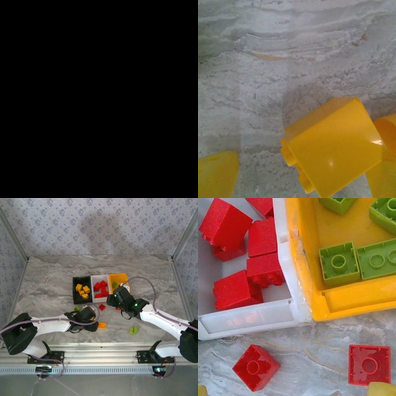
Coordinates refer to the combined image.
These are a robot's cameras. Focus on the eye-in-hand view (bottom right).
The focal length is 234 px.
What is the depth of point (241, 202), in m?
0.290
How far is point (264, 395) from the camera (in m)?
0.234
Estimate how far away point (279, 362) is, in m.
0.236
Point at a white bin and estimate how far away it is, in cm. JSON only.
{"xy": [246, 320], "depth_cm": 21.6}
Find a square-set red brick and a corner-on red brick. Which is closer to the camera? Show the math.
Square-set red brick: pixel (368, 364), depth: about 18.7 cm
Corner-on red brick: pixel (255, 366), depth: about 22.4 cm
Comparison: 18.7 < 22.4
Closer to the camera: square-set red brick
